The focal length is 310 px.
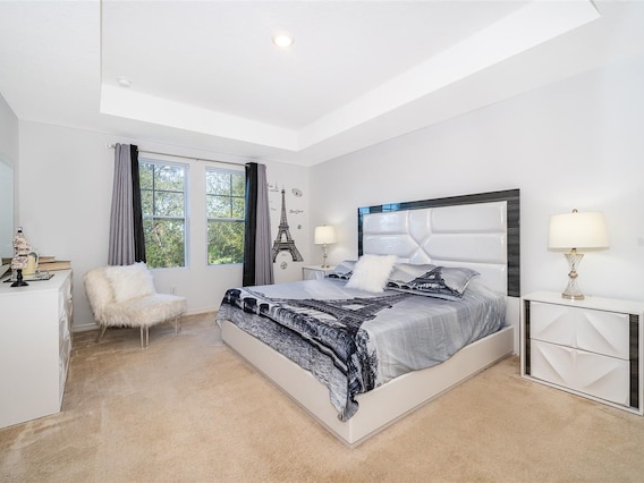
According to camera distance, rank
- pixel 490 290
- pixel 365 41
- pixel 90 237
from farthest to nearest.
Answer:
pixel 90 237
pixel 490 290
pixel 365 41

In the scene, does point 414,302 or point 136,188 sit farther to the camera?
point 136,188

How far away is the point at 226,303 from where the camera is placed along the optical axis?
10.9ft

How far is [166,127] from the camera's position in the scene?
3665mm

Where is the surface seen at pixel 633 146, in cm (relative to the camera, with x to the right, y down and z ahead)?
(238, -73, 243)

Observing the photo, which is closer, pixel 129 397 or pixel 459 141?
pixel 129 397

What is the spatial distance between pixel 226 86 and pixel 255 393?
3019 millimetres

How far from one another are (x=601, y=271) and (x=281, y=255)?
4198mm

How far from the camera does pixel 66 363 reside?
2484 mm

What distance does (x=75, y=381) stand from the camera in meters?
2.48

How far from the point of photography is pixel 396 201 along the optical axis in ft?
13.7

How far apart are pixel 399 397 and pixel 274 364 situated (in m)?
0.96

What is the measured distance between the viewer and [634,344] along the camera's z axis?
207cm

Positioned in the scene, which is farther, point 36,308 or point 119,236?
point 119,236

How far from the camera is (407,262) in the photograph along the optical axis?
3.84 metres

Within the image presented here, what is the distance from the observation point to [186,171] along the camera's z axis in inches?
180

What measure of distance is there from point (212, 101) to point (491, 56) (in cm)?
291

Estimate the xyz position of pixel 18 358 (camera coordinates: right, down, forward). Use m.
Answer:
(-1.92, 0.74, 1.92)

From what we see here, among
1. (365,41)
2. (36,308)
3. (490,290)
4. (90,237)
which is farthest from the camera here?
(90,237)

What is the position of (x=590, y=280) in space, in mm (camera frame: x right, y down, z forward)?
(2225, 325, 2628)

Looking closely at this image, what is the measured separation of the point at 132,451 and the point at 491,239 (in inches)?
130

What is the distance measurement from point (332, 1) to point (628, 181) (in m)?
2.61

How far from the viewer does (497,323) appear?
9.56 feet
